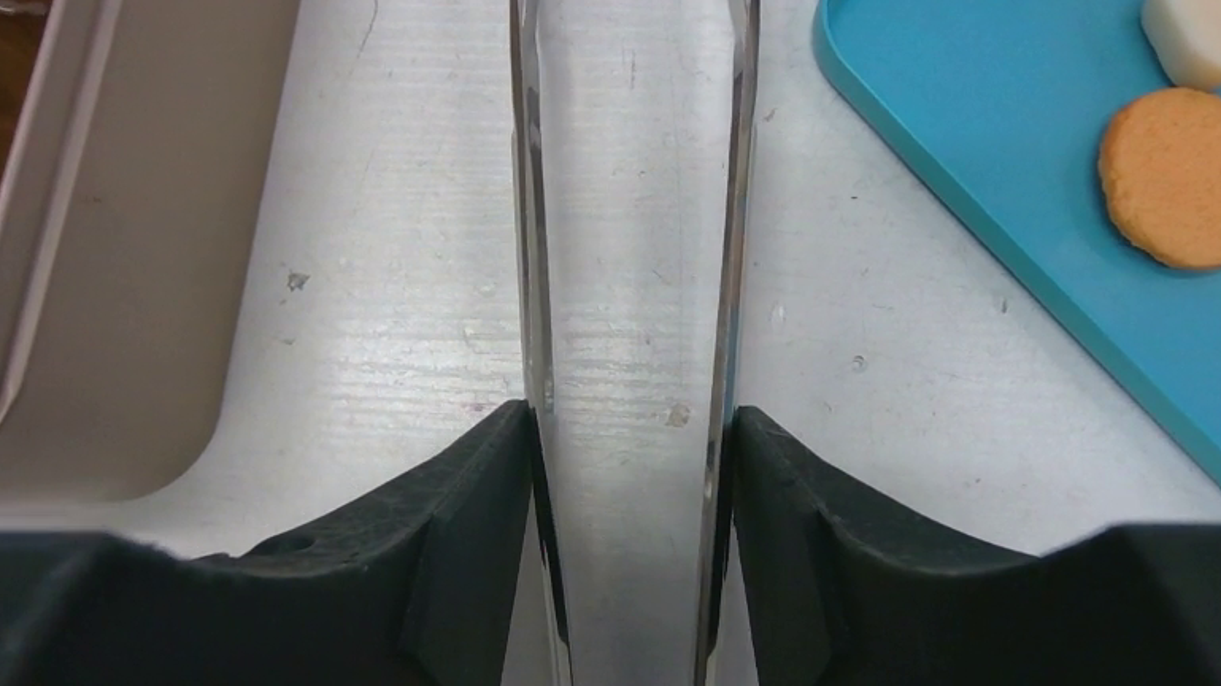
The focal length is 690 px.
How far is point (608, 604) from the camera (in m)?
0.148
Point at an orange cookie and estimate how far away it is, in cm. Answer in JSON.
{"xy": [1193, 184], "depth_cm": 15.7}
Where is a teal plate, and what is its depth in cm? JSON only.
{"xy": [986, 54], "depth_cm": 17.3}
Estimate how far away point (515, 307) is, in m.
0.161
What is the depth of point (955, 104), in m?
0.170
